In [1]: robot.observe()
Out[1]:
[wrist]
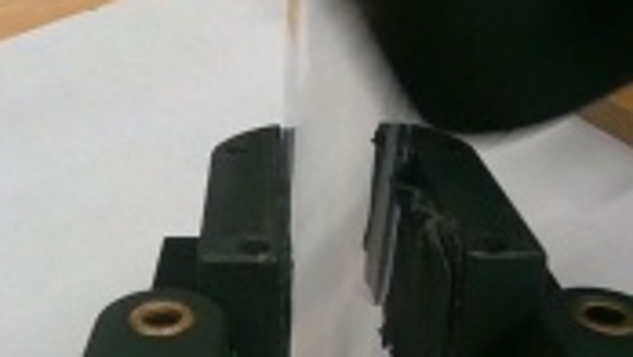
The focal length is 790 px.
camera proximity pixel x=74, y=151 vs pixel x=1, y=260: pixel x=1, y=260
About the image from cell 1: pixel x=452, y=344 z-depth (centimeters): 7.5
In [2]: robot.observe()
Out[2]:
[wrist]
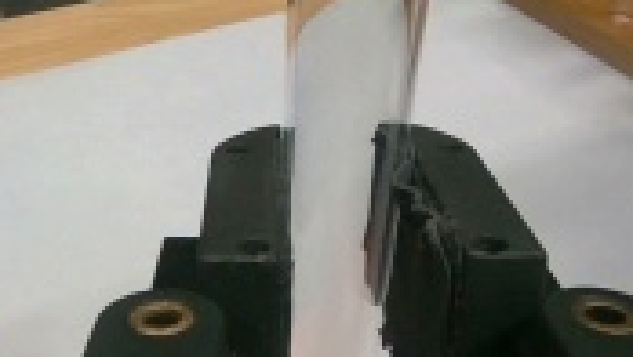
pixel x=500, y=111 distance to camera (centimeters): 36.7
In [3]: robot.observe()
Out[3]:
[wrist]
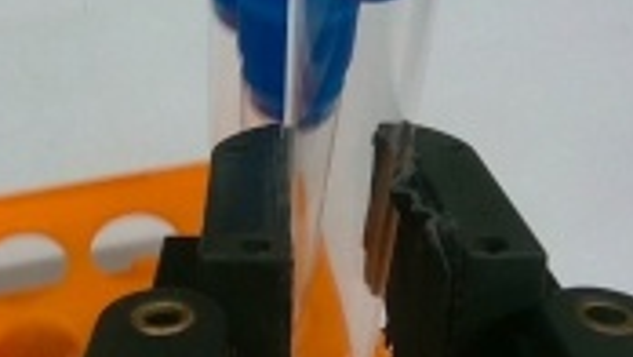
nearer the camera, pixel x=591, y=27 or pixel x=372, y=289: pixel x=372, y=289
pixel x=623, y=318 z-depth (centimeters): 7.4
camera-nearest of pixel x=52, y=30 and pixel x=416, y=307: pixel x=416, y=307
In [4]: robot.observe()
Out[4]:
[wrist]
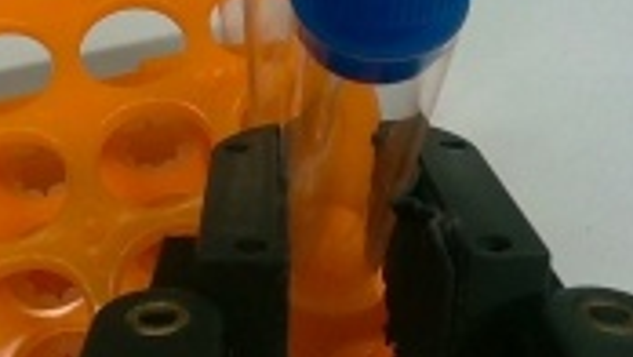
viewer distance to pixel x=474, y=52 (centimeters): 19.4
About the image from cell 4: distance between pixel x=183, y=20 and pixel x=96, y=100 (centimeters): 2.2
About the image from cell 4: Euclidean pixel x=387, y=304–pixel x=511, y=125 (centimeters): 10.2
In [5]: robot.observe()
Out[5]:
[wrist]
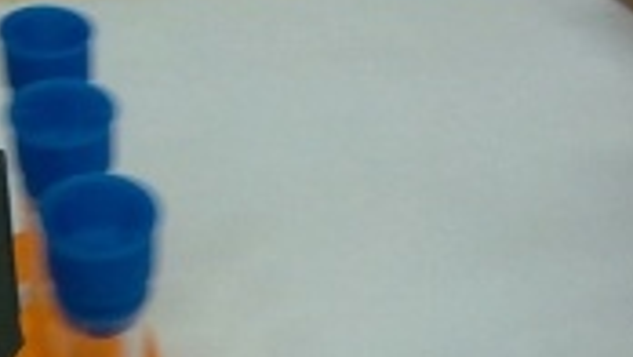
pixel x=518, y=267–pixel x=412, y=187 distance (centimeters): 4.8
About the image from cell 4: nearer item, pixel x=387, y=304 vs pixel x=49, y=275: pixel x=387, y=304
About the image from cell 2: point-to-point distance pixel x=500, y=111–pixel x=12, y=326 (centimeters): 22.9
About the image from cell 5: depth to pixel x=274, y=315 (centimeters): 24.6
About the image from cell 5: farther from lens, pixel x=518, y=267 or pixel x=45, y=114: pixel x=518, y=267
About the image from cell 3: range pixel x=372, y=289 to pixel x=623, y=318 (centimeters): 2.5
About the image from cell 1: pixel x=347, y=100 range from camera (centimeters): 7.1
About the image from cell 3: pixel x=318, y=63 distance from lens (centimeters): 7.0
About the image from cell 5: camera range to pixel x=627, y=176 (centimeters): 32.9
